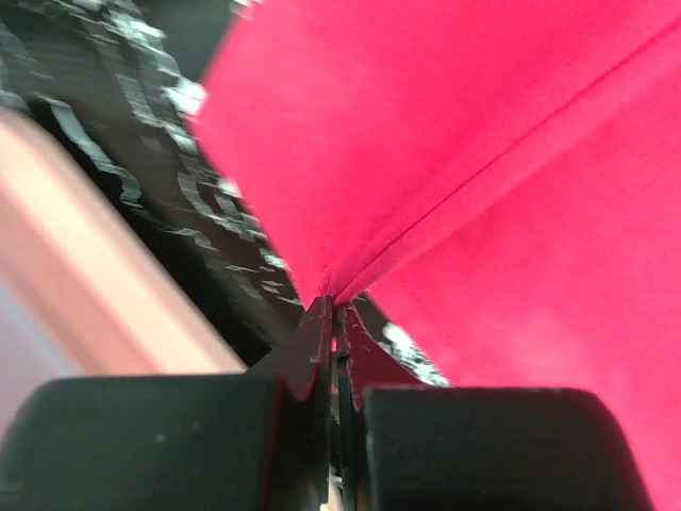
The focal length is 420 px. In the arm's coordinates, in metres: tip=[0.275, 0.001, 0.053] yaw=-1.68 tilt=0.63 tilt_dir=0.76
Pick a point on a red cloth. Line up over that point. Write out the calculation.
Red cloth: at (466, 160)
Going straight down, the gripper lands at: (384, 265)
Gap right in the image ≈ 0.030 m
Gap up in the image ≈ 0.052 m
Image right, in the arm's axes = (cos(yaw), sin(yaw)) = (cos(-1.68), sin(-1.68)) = (-0.109, -0.994)
Image up, in the arm's axes = (-sin(yaw), cos(yaw)) = (0.994, -0.109)
Move = gap right · image right + gap up · image up = 0.030 · (-0.109, -0.994) + 0.052 · (0.994, -0.109) = (0.048, -0.035) m
Goal = tip + move = (0.275, 0.001) + (0.048, -0.035) = (0.323, -0.034) m
Distance to move = √(0.048² + (-0.035)²) = 0.059 m
Lined up before the move (within 0.02 m)? 0.059 ≥ 0.02, so no
